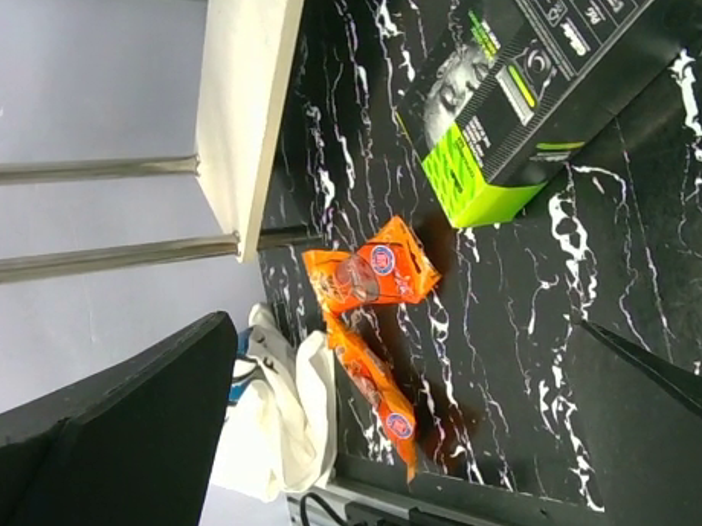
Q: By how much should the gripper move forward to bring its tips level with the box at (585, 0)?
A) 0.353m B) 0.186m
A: B
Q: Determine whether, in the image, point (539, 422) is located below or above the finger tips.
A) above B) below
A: B
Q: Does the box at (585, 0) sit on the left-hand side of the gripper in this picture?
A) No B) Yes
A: A
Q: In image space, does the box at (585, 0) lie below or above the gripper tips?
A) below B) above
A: B
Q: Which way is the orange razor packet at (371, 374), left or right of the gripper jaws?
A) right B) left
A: B
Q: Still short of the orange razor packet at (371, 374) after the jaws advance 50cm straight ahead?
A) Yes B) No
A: B
